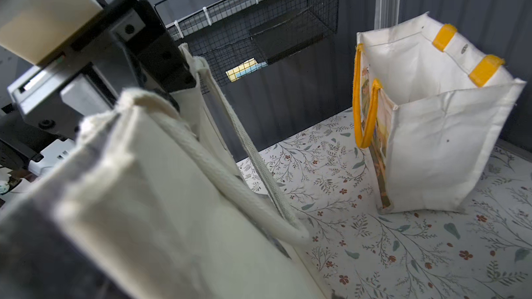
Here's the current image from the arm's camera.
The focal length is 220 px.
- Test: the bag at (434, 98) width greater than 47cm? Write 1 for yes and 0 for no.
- 0
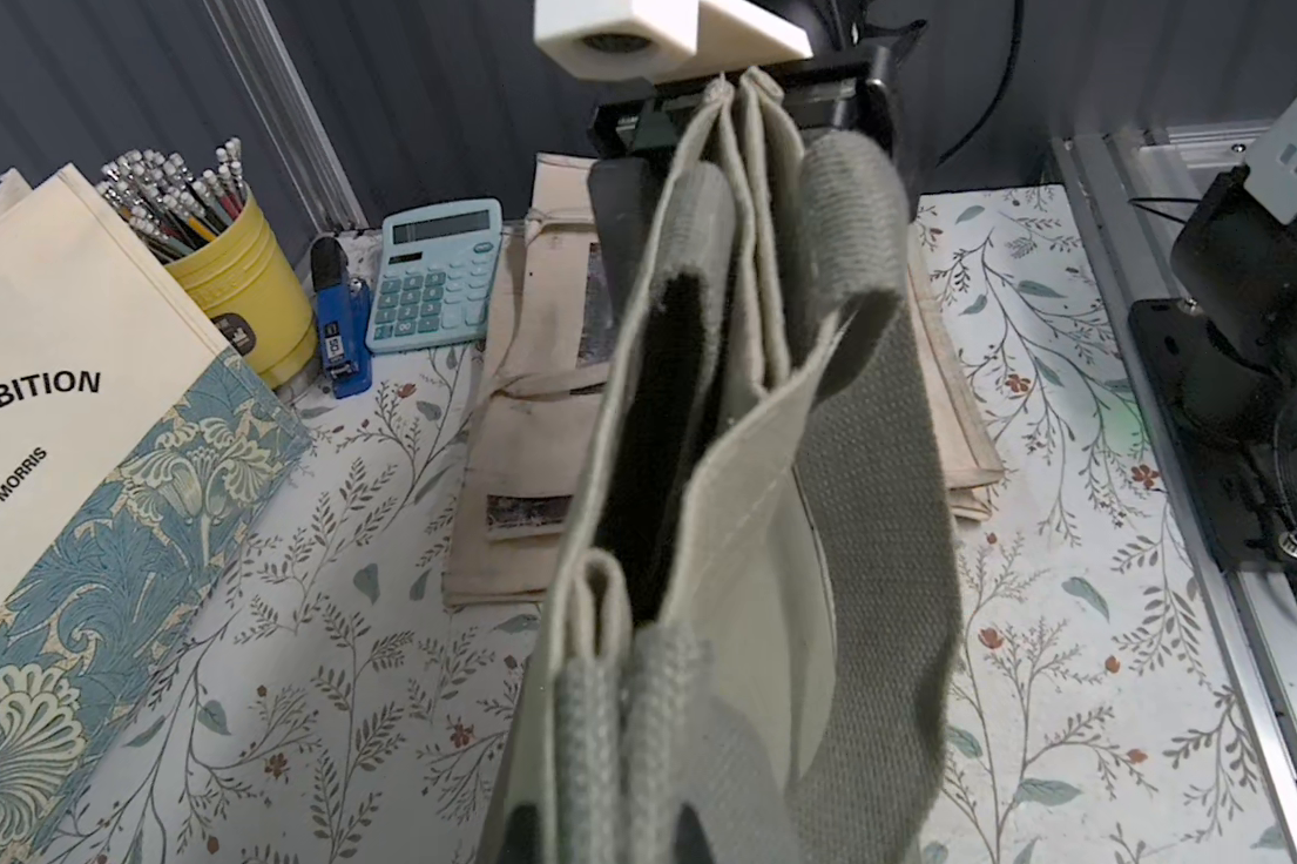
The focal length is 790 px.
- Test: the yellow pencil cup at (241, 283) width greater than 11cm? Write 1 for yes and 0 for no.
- 0
